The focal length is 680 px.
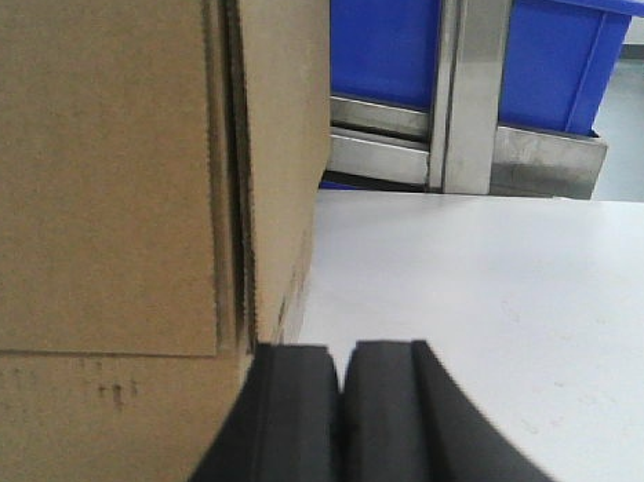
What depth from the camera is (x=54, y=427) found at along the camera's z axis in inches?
10.56

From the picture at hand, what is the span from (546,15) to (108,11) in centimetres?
62.6

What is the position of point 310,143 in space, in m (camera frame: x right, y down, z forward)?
(-0.007, -0.057, 0.394)

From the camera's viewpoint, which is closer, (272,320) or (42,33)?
(42,33)

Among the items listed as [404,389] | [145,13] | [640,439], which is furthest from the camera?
[640,439]

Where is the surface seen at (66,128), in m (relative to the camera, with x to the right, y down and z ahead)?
(-0.079, -0.035, 0.211)

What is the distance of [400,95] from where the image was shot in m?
0.763

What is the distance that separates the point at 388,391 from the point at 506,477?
0.024 meters

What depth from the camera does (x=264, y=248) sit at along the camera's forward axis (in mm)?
259

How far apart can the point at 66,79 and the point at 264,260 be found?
0.096 metres

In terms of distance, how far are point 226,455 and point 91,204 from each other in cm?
15.7

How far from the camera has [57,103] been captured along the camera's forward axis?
208 millimetres

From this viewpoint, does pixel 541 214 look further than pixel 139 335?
Yes

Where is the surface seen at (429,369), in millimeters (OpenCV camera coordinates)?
(16, 19, 101)

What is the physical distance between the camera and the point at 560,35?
725 mm

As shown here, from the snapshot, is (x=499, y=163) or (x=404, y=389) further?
(x=499, y=163)

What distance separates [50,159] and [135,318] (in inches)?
2.46

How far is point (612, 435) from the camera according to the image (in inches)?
15.62

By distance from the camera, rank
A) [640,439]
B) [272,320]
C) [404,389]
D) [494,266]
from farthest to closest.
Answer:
[494,266], [640,439], [272,320], [404,389]

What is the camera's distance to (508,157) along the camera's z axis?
0.767m

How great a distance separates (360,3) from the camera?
0.721 m

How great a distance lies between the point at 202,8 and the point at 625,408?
0.354 m

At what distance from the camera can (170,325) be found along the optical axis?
243mm
